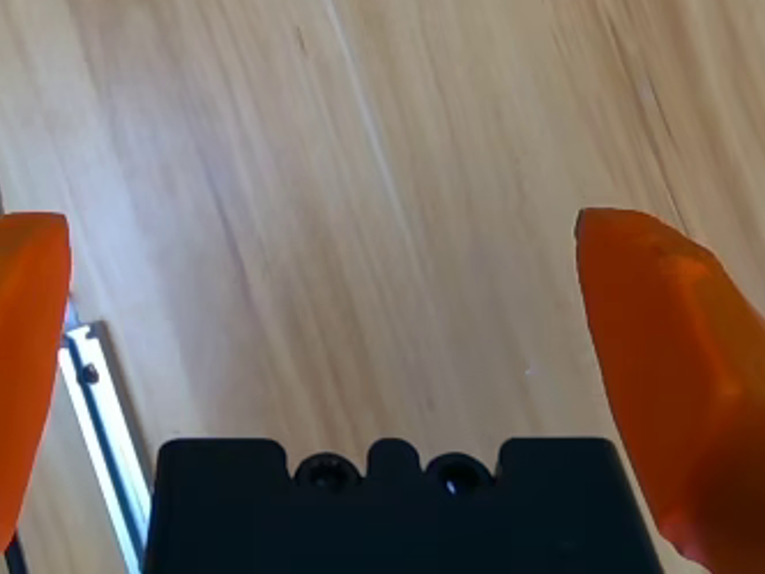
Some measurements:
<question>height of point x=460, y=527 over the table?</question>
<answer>0.252 m.</answer>
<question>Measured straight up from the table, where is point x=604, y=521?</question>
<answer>0.252 m.</answer>
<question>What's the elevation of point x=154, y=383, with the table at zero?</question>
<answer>0.000 m.</answer>
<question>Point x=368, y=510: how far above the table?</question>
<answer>0.251 m.</answer>
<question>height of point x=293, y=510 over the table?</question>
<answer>0.251 m.</answer>
